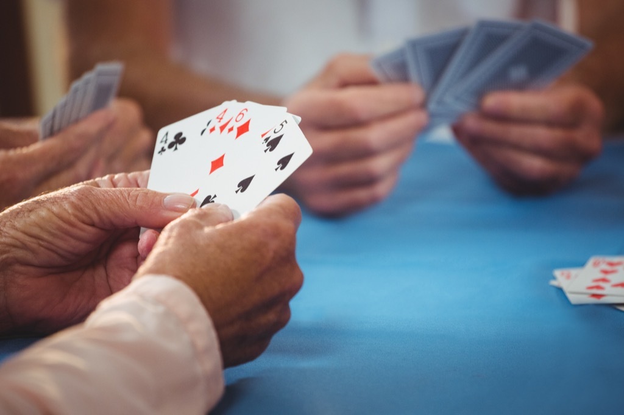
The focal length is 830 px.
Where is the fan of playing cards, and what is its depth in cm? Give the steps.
Location: (479, 63)
Edge pixels: (381, 78), (590, 45)
Apparent size = sqrt((590 - 381)^2 + (78 - 45)^2) = 212 px
True size ≈ 15.5 cm
Depth = focal length * true size / apparent size = 830 * 15.5 / 212 = 60.7 cm
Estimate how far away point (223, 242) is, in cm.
36.0
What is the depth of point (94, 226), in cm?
41.5
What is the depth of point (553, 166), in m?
0.646
